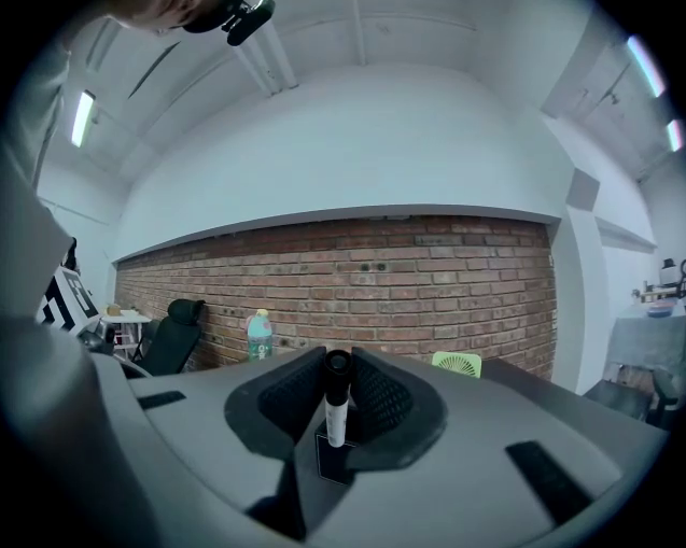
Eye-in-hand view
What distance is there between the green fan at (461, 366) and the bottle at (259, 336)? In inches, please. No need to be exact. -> 23
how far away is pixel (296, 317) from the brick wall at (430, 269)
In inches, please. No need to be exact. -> 26
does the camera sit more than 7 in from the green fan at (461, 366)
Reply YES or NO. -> YES
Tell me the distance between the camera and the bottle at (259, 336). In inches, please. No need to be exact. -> 18
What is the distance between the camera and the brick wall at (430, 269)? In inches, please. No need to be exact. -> 26
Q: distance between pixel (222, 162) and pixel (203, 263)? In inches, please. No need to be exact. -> 29
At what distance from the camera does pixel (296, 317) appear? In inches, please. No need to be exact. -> 29
